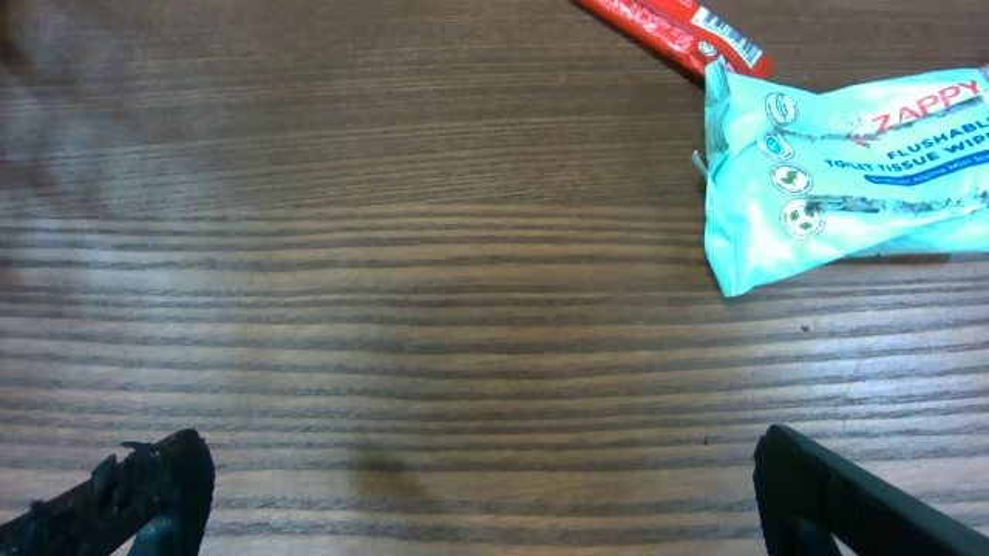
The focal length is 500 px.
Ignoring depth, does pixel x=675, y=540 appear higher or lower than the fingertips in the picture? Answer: lower
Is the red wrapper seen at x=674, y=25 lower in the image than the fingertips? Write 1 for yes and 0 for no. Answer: 0
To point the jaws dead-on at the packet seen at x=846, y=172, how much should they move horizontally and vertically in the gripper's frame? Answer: 12.2 cm right and 3.0 cm up
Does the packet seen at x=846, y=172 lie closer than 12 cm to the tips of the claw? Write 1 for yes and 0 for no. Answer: 0
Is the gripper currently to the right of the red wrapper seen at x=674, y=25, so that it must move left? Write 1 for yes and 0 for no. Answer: 0
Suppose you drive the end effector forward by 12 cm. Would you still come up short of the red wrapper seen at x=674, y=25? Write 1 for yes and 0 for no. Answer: 1
